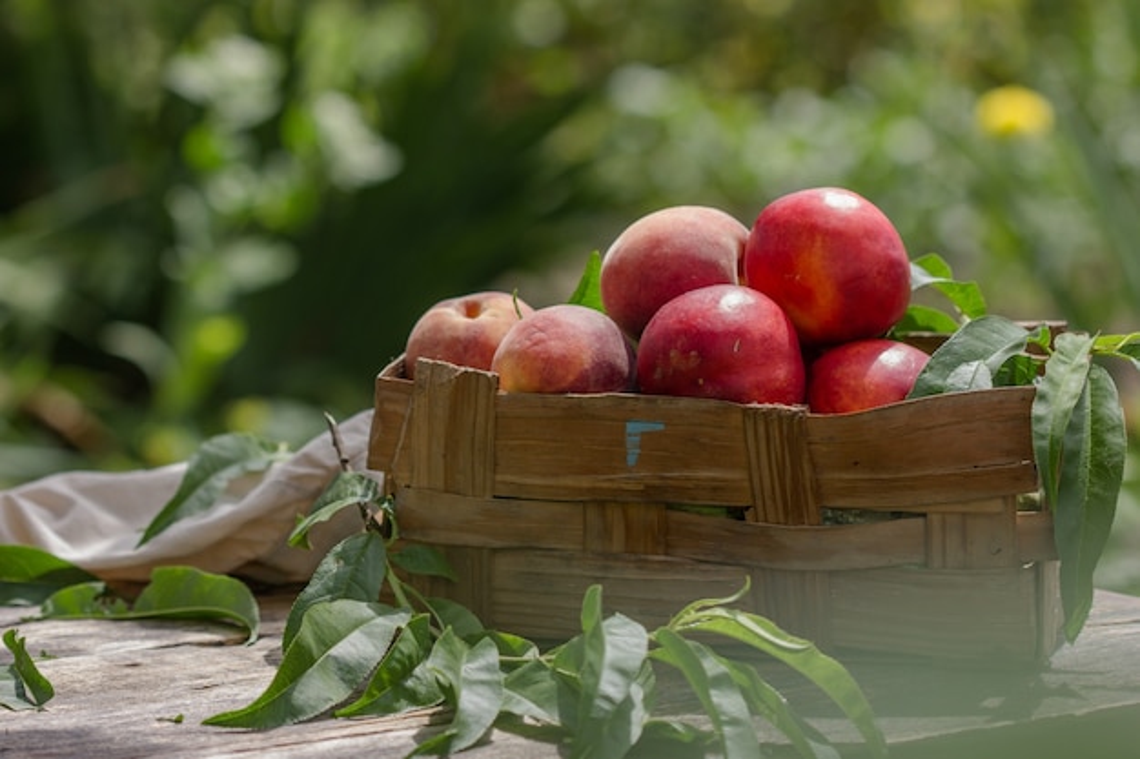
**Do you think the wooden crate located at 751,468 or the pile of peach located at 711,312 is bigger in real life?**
The wooden crate.

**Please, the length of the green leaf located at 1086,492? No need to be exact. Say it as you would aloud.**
Eleven centimetres.

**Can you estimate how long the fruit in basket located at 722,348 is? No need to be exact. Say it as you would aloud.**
Seven centimetres.

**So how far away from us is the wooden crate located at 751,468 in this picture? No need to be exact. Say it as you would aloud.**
One hundred four centimetres.

